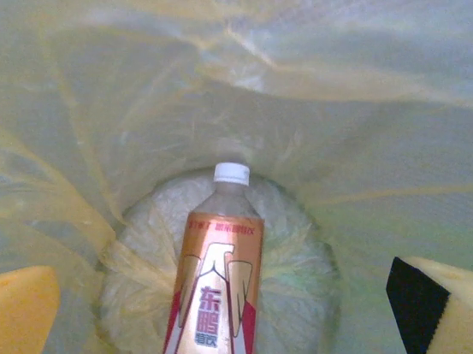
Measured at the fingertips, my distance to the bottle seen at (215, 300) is eleven centimetres.
